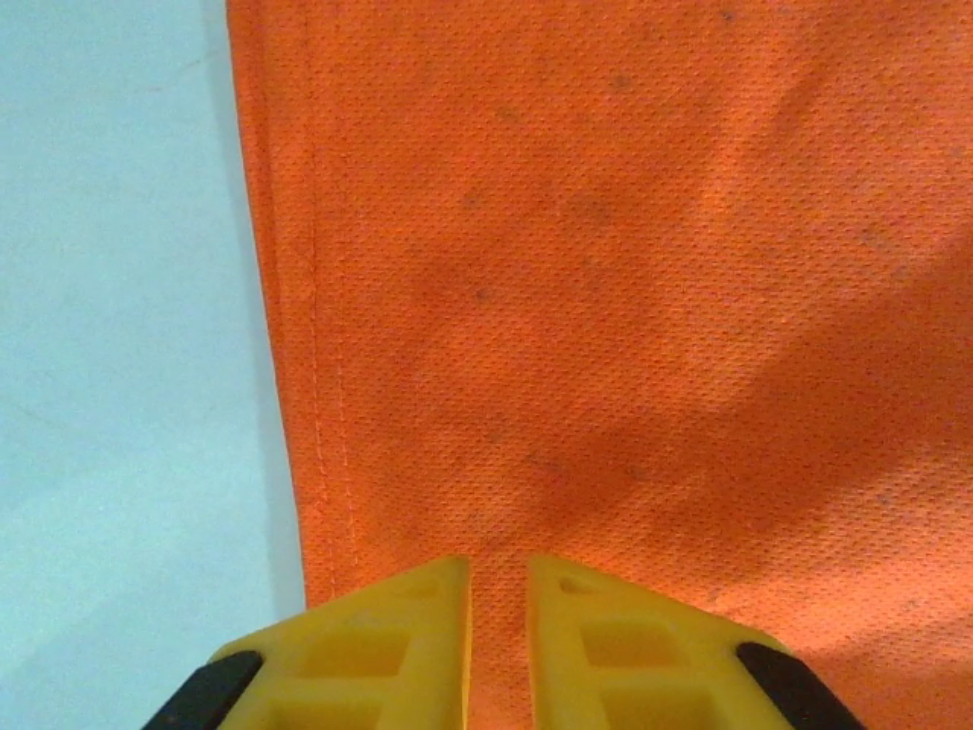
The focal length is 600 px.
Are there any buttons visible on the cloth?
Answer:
No, none are visible.
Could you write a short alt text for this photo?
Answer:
A two-fingered gripper hovers over textured fabric with a stitched edge, lying on a pale surface.
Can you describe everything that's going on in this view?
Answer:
A piece of orange, mesh-textured fabric with a stitched edge lies on a light blue surface that shows on the left. Two yellow gripper fingers with black parts reach in from the bottom. The cloth has a few small dark spots, and soft shadows fall across it.
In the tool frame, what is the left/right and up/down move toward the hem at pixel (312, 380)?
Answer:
Roughly 37 millimeters left and 17 millimeters up.
